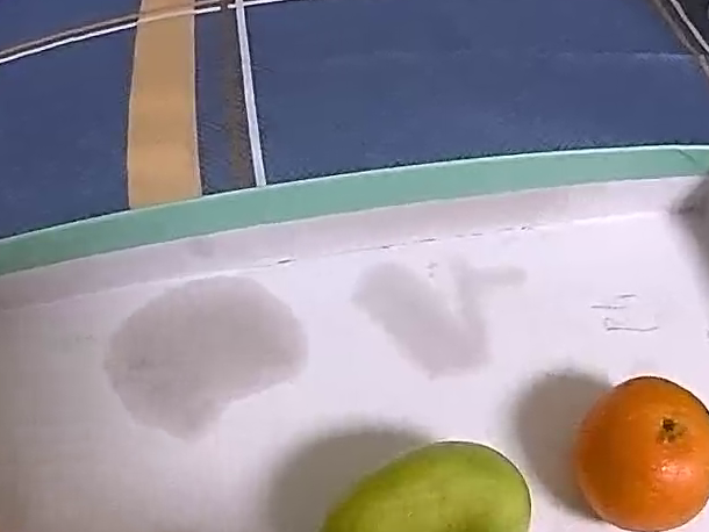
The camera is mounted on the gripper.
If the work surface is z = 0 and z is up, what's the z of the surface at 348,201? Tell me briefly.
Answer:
The surface at 348,201 is 1.7cm above the work surface.
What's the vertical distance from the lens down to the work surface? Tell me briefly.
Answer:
The camera is 17.9cm above the work surface.
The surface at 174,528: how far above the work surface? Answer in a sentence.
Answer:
Measured up from the work surface, the surface at 174,528 is at 0.0cm.
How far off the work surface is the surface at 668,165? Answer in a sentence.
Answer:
Measured up from the work surface, the surface at 668,165 is at 2.1cm.
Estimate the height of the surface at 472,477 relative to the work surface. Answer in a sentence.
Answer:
Measured up from the work surface, the surface at 472,477 is at 3.2cm.
